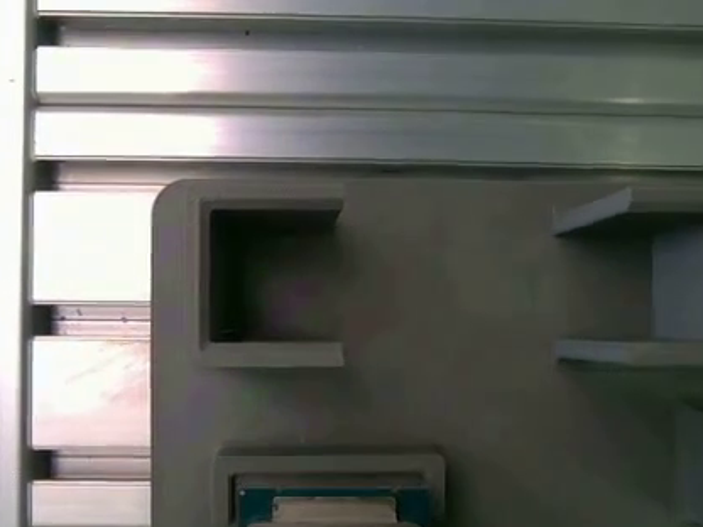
Work out how far the spot at (369, 385) is from the camera's viewpoint.
a. 85mm b. 41mm c. 178mm d. 20mm
c. 178mm
How far does the spot at (296, 467) lie from the point of view of this shot?
a. 162mm b. 299mm
a. 162mm
In the actual world, the spot at (648, 497) is how far from the spot at (296, 467)?
a. 165mm b. 97mm
b. 97mm
Is the spot at (340, 44) more distant from the camera than 300mm?
a. Yes b. No
b. No
What distance separates the spot at (648, 497) from the camera?
a. 48mm b. 184mm c. 25mm d. 94mm
b. 184mm
